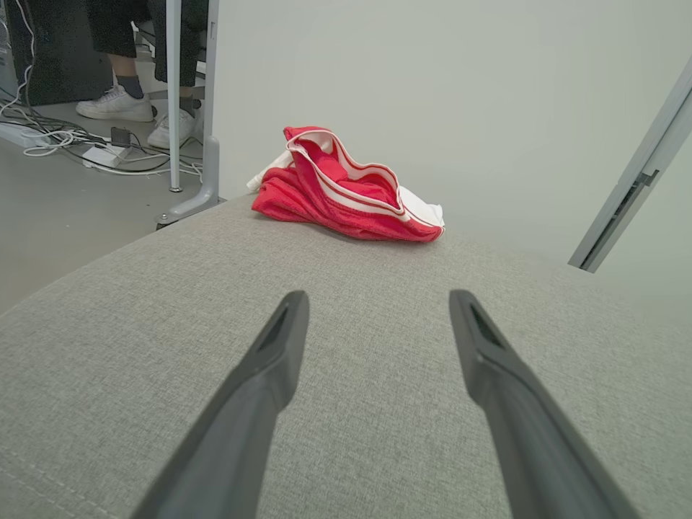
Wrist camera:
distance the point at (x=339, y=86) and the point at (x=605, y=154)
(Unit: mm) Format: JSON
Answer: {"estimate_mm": 587}
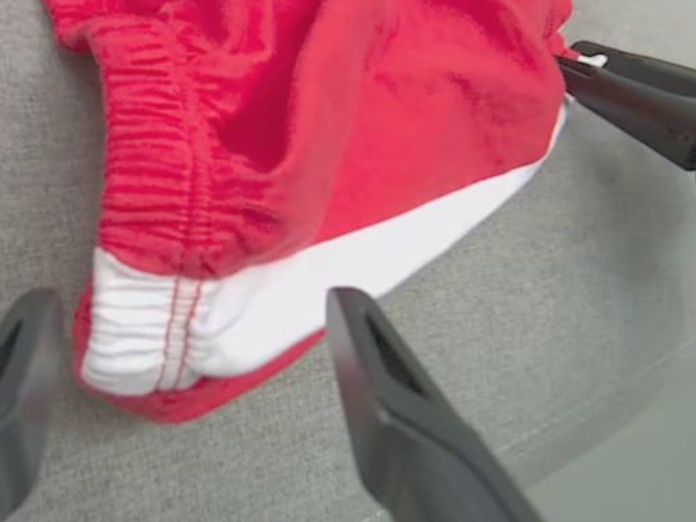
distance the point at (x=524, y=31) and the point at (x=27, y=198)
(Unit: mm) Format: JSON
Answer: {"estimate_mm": 164}
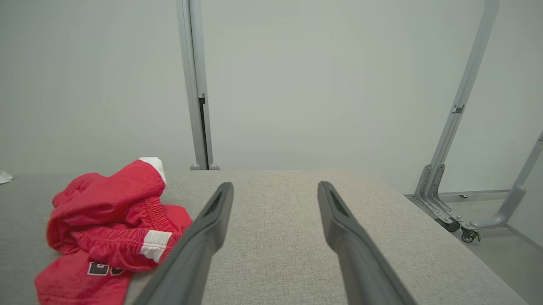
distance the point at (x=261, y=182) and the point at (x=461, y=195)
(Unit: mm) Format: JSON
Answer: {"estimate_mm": 1149}
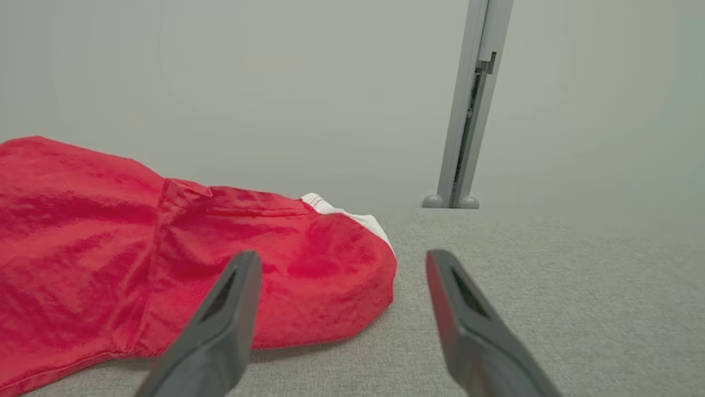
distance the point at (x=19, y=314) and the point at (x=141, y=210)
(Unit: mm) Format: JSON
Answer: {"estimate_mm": 90}
